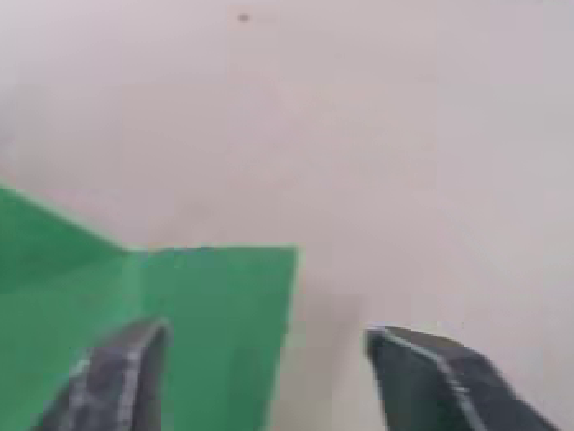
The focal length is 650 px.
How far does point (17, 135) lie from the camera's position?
0.725ft

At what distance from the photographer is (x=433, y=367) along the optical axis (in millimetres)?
80

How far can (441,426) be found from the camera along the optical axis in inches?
3.00

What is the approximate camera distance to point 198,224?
7.56 inches

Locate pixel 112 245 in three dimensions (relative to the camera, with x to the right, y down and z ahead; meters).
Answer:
(-0.049, 0.009, 0.179)

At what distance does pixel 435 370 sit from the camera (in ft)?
0.261

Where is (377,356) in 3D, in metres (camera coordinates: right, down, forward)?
(0.014, 0.023, 0.104)

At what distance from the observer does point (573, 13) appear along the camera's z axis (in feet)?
0.828

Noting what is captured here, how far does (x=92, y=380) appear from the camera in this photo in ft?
0.234

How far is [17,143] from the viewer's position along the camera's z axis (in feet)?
0.714

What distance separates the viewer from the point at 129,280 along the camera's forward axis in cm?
16.9

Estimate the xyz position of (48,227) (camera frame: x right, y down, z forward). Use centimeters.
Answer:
(-6.9, 0.3, 18.0)
